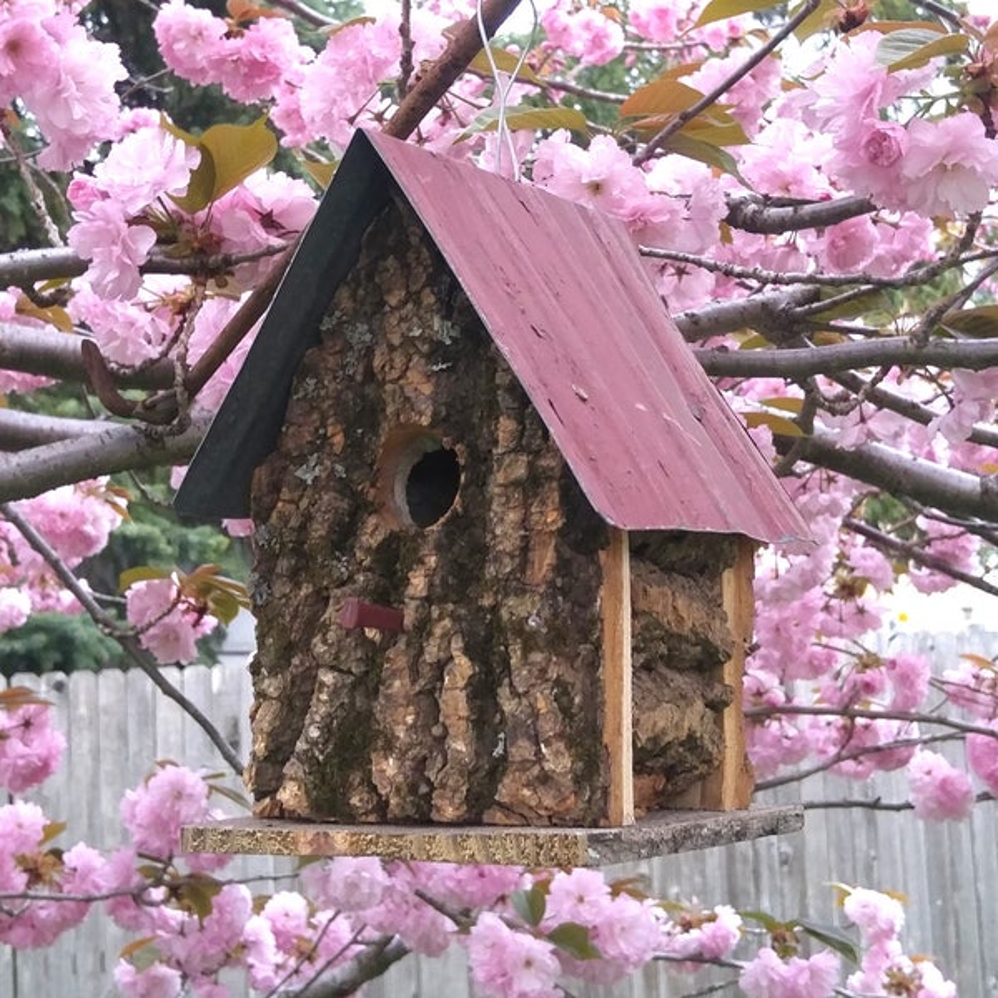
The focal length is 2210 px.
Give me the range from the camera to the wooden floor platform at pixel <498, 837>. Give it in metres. 0.752 metres, roughly.
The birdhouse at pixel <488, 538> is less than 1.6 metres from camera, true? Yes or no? yes
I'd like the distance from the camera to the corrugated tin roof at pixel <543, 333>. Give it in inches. The depth is 31.9 inches.
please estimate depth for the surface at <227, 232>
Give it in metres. It's about 0.927 metres away.
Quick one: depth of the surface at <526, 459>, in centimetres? It's 80.6 centimetres away.
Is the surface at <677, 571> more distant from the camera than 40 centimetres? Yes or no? yes
